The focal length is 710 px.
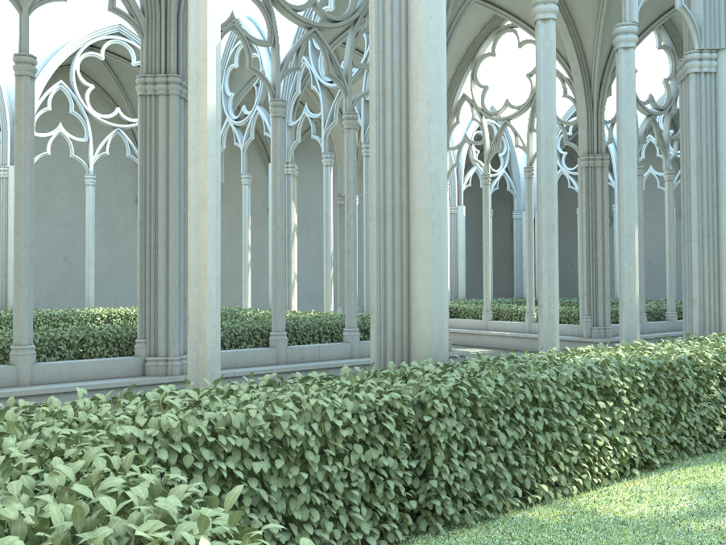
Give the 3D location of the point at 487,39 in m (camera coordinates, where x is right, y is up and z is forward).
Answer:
(2.97, 5.53, 16.97)

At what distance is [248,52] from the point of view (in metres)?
9.83

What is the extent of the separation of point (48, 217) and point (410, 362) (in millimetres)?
17670

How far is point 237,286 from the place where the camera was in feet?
77.8

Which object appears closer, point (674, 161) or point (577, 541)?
point (577, 541)

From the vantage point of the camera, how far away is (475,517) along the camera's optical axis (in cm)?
419

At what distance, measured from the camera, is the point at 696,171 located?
802cm

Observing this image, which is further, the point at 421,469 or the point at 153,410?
the point at 421,469

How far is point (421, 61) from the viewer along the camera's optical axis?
5.10 m

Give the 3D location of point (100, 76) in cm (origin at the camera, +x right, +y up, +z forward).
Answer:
(-755, 561, 2039)

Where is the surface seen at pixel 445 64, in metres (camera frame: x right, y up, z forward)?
(0.60, 1.51, 5.17)

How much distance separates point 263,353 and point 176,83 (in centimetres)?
371

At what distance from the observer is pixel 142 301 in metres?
8.78

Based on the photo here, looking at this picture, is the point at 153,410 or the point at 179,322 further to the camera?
the point at 179,322

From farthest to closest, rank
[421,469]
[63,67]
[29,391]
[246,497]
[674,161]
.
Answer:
[674,161]
[63,67]
[29,391]
[421,469]
[246,497]

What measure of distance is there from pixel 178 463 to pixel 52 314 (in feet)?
43.6

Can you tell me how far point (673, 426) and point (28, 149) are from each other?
7075 millimetres

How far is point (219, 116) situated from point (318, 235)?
70.1 ft

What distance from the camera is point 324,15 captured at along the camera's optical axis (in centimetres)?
1063

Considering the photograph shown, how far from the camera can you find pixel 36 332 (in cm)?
872

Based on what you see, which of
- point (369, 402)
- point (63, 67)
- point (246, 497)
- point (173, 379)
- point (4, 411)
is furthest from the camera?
point (63, 67)

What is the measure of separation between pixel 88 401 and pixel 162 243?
229 inches

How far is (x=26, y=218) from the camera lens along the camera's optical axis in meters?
7.92
